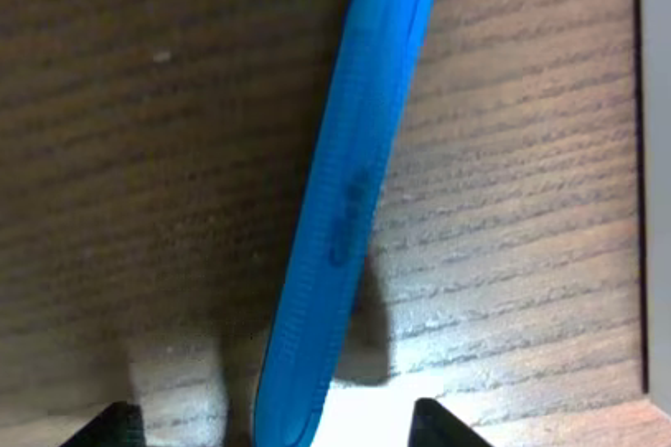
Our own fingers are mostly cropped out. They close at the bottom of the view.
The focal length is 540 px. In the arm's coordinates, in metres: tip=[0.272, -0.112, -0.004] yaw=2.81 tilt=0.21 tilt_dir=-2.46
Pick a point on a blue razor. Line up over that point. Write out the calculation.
Blue razor: pixel (333, 238)
Going straight down, the gripper lands at: (257, 428)
Error right in the image ≈ 0.010 m
Error up in the image ≈ 0.037 m
Image right, in the arm's axes = (cos(yaw), sin(yaw)) = (cos(2.81), sin(2.81)) = (-0.946, 0.326)
Image up, in the arm's axes = (-sin(yaw), cos(yaw)) = (-0.326, -0.946)
Move = error right × image right + error up × image up = 0.010 × (-0.946, 0.326) + 0.037 × (-0.326, -0.946) = (-0.022, -0.032) m
Target = tip + move = (0.272, -0.112) + (-0.022, -0.032) = (0.250, -0.144) m
Distance to move = √((-0.022)² + (-0.032)²) = 0.039 m
Lined up to begin with (within 0.02 m)? 0.039 ≥ 0.02, so no
